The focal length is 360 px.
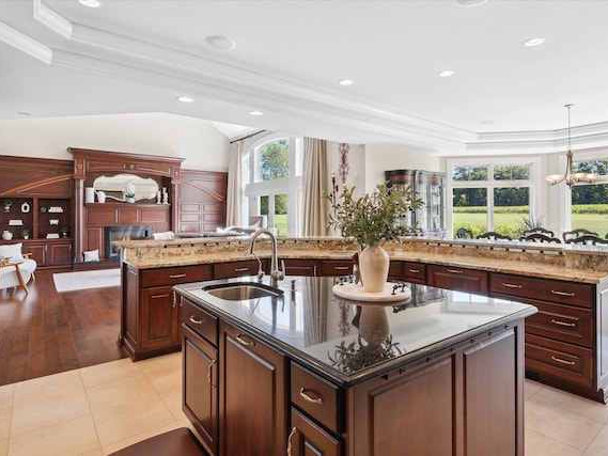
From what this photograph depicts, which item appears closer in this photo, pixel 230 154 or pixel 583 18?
pixel 583 18

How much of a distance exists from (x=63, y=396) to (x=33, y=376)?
0.57 m

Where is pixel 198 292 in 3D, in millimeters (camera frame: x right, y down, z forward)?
(-618, 374, 2095)

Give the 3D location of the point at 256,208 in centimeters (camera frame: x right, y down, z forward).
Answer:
(-138, -56, 1047)

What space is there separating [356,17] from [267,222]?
24.3 feet

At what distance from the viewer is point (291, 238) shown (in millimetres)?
4688

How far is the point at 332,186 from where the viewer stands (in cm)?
677

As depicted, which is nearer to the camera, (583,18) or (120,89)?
(583,18)

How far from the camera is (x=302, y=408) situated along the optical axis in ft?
3.94

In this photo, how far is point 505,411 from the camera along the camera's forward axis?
1.62 meters

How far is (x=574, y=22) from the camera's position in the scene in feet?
9.27

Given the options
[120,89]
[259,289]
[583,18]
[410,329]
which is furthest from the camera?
[120,89]

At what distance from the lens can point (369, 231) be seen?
178cm

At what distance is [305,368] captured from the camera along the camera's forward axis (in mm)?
1188

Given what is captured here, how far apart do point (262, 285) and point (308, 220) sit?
4978 mm

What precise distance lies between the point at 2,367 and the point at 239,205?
26.5 feet

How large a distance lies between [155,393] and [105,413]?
357 mm

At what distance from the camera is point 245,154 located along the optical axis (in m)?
10.9

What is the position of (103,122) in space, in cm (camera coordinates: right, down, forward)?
(-537, -283, 959)

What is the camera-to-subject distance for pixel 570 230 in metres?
7.30

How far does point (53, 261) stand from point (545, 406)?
1006 centimetres

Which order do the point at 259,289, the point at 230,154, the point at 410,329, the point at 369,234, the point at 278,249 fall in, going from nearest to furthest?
the point at 410,329, the point at 369,234, the point at 259,289, the point at 278,249, the point at 230,154

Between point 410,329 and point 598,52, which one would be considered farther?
point 598,52
